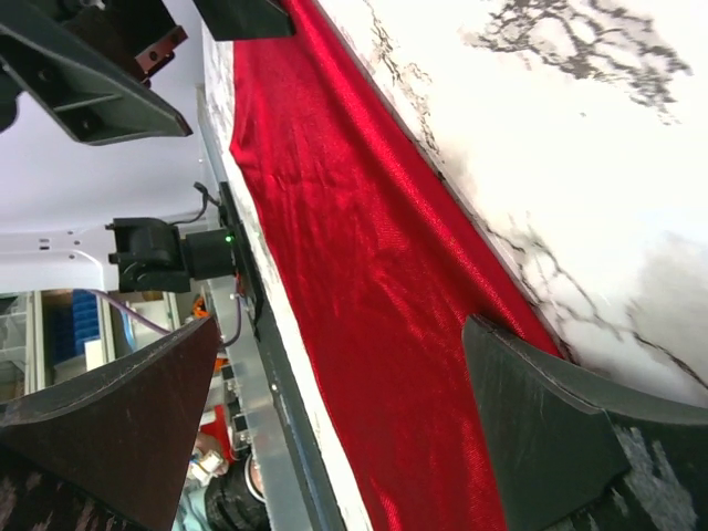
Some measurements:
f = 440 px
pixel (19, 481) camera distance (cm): 6.2
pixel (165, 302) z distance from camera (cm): 234.7
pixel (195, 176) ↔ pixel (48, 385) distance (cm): 187.5
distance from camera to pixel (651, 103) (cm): 8.6
